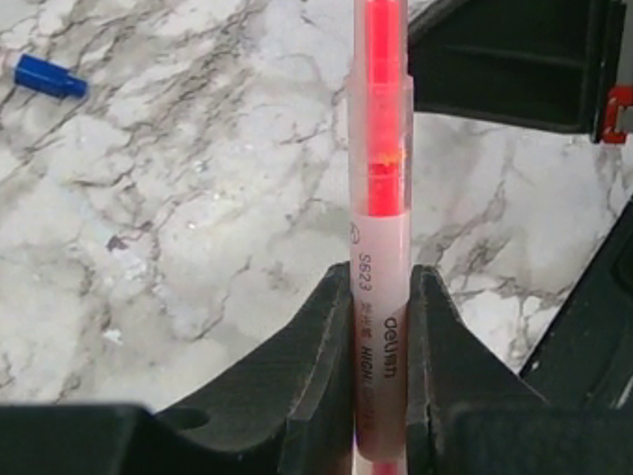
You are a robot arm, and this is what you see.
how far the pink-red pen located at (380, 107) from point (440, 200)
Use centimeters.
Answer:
They're about 35.7 cm apart.
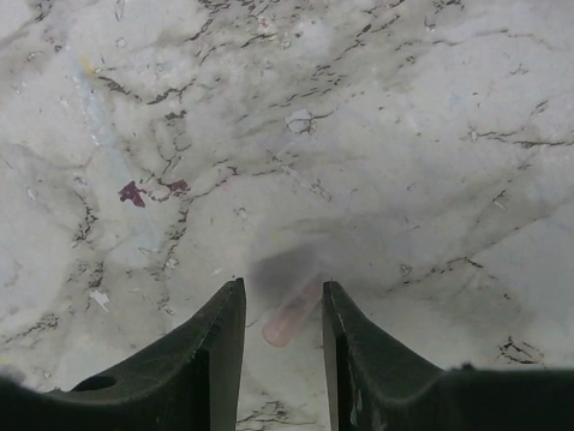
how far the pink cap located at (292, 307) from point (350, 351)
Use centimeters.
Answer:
They're about 7.4 cm apart.
